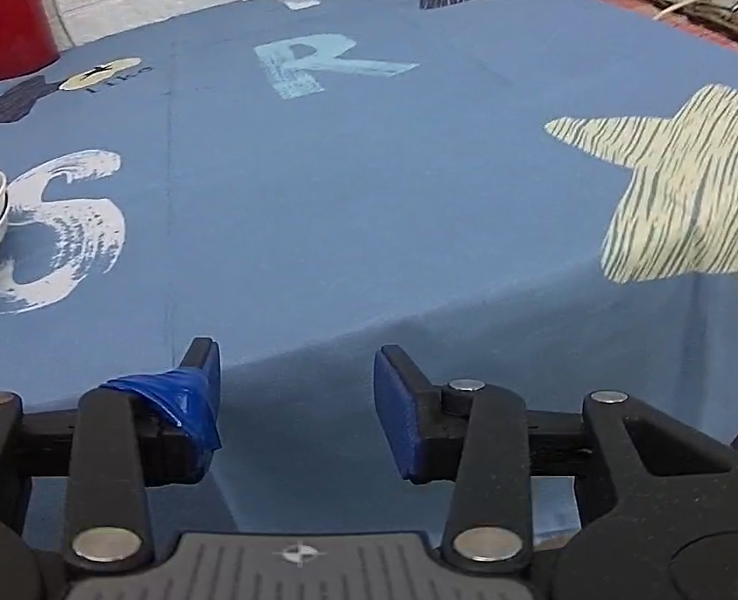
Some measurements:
Taking depth into account, the spot at (466, 519) and the spot at (549, 255) are 23.1 centimetres apart.
Along the camera's viewing axis, the spot at (466, 519) is 6.6 centimetres out.
Measured point to point, the spot at (119, 317) and the spot at (61, 106) are 44.7 centimetres apart.
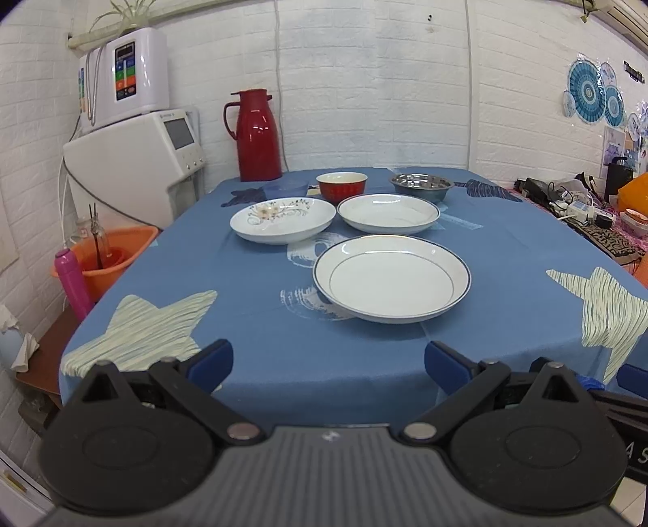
Taking depth into account, the spot at (145, 258) and the spot at (450, 381) are 51.5 centimetres apart.
Along the camera's viewing axis, the spot at (450, 373) is 11.1 centimetres out.
Measured point to point, the spot at (450, 373) and the spot at (139, 191) are 94.4 centimetres apart.
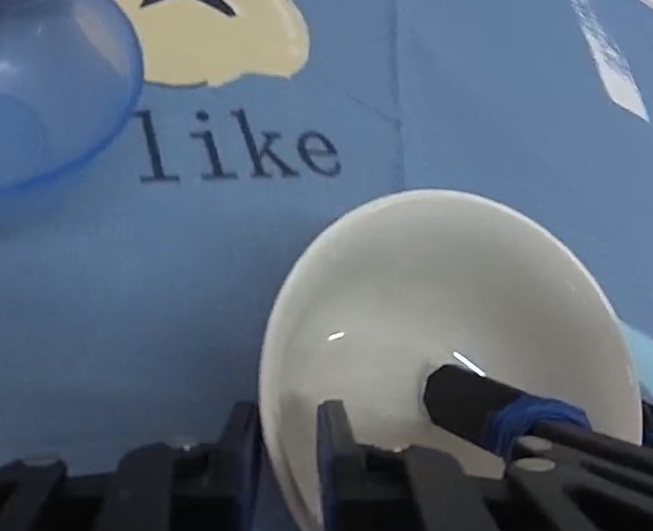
Taking depth into account, the spot at (182, 261) and the spot at (485, 235) are 9.7 centimetres apart.
Along the camera's viewing axis, the spot at (360, 235) is 17.1 centimetres out.
Measured point to point, the spot at (399, 109) and the spot at (142, 377) are 17.4 centimetres apart.
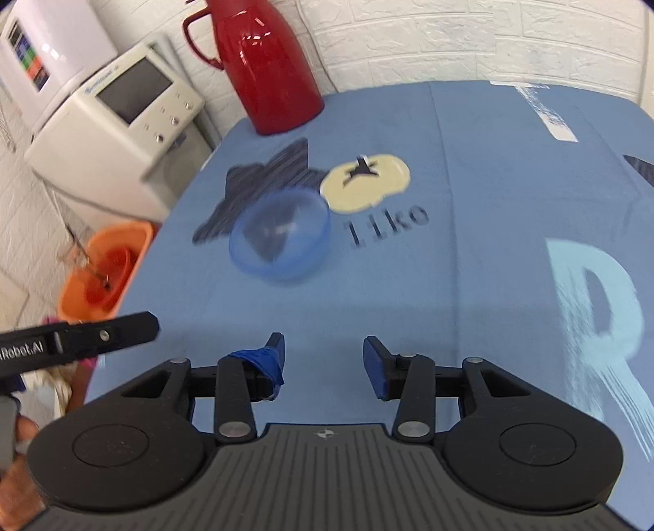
Taking depth into account, the spot at (390, 308) and the spot at (75, 286) are 80.8 centimetres apart.
Along the camera's viewing axis, the spot at (444, 50) is 40.8 centimetres out.
Measured point to point, the spot at (229, 16) and the spot at (491, 311) are 52.7 centimetres apart.
